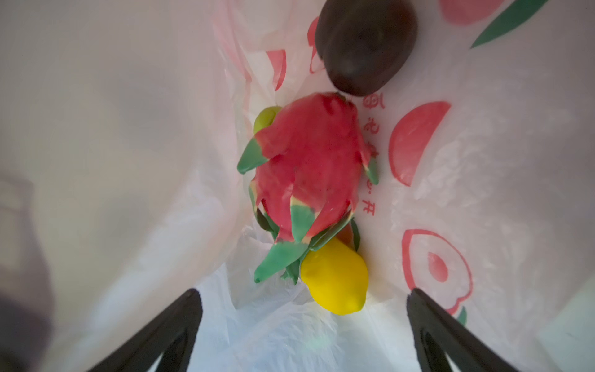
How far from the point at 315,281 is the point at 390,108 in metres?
0.156

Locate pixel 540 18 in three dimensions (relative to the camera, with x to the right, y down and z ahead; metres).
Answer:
(0.103, -0.066, 0.089)

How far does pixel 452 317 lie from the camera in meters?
0.077

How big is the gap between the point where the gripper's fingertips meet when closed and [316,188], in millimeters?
71

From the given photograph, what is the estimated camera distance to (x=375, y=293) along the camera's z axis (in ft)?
0.694

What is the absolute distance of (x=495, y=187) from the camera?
0.115 metres

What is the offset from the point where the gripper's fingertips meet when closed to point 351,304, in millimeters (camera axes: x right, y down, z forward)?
(45, 51, 92)

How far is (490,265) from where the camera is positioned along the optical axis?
12.5cm

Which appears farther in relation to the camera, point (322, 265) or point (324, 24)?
point (322, 265)

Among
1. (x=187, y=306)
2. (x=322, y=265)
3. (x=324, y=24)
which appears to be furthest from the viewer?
(x=322, y=265)

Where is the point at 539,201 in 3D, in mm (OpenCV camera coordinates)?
(117, 8, 102)

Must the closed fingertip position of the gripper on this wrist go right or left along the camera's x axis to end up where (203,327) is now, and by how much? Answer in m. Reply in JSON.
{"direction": "left", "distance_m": 0.164}

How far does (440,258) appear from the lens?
0.149 m

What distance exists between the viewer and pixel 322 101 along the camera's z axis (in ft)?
0.495

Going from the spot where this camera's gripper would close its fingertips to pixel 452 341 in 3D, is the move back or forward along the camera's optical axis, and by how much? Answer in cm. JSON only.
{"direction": "back", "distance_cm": 2.6}

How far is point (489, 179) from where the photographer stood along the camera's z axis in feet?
0.381

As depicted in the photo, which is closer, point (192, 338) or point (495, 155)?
point (192, 338)

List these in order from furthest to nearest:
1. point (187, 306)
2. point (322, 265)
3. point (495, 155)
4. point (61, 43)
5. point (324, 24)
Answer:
point (61, 43) → point (322, 265) → point (324, 24) → point (495, 155) → point (187, 306)

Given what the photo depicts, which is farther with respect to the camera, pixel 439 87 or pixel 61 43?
pixel 61 43

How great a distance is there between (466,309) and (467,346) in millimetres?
103

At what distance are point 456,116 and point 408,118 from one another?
0.029m

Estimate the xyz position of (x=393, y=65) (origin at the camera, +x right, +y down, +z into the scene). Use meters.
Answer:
(0.059, -0.069, 0.132)

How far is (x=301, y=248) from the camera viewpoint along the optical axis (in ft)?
0.580

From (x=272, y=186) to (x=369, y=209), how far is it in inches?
3.79

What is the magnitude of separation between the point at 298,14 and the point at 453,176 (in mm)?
206

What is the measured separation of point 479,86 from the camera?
4.38 inches

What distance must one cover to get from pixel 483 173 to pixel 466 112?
0.034 m
